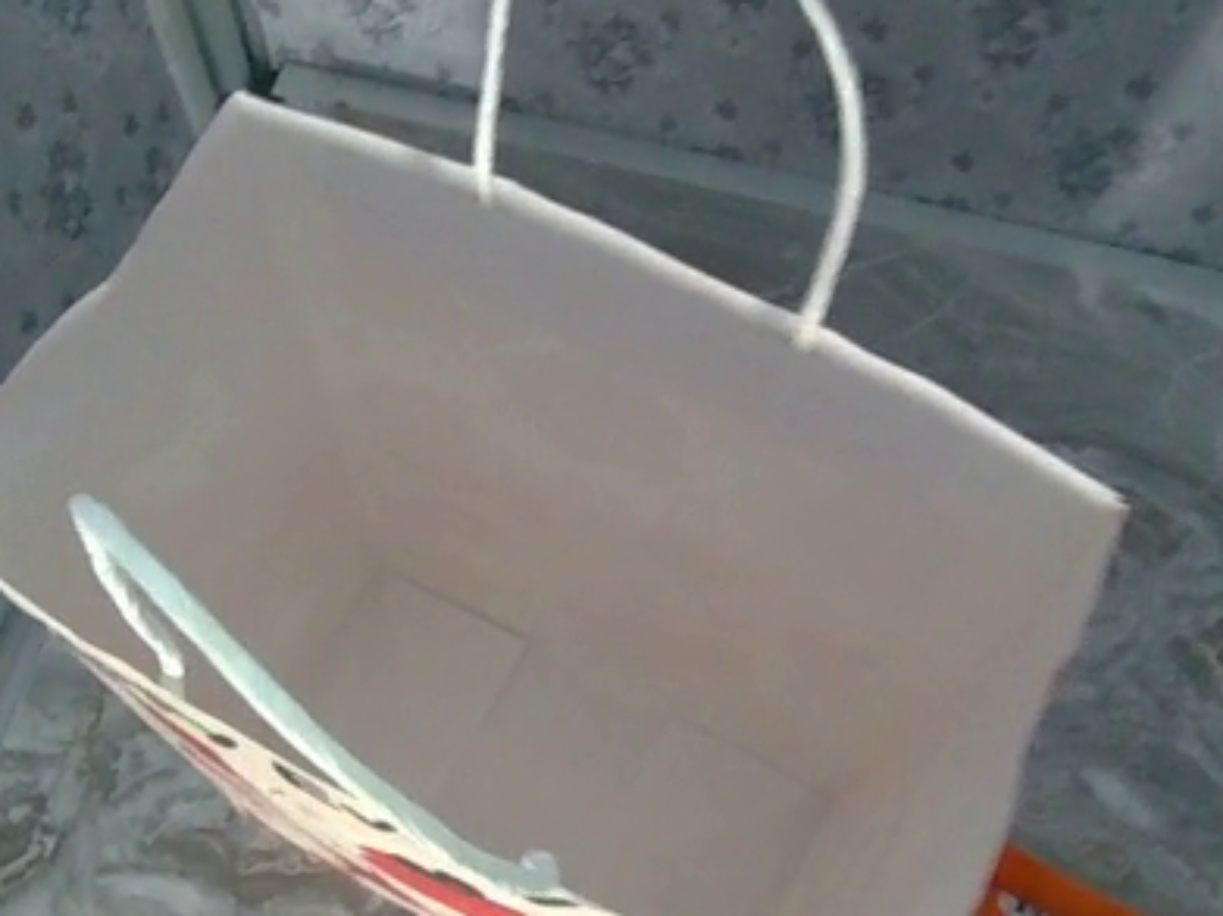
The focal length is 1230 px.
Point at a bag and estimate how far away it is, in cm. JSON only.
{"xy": [392, 407], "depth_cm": 35.9}
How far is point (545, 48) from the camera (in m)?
0.584
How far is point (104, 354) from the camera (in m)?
0.266
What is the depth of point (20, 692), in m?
0.488
